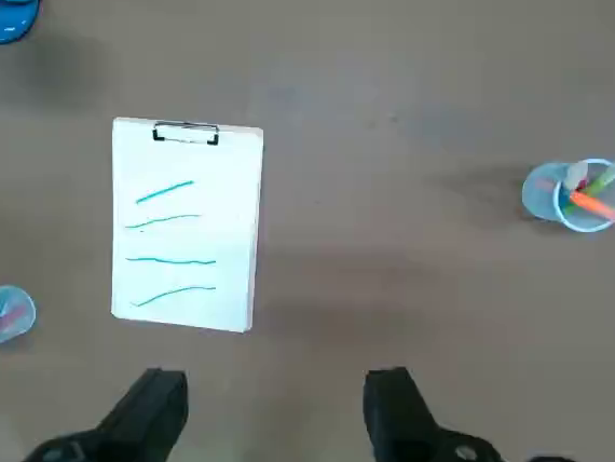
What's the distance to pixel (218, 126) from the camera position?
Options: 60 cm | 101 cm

60 cm

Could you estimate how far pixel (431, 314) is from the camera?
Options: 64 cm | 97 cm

64 cm

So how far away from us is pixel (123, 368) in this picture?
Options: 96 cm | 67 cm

67 cm

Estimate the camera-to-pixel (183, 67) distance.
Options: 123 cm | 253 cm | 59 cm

59 cm

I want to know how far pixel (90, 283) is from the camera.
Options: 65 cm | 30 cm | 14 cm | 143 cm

65 cm

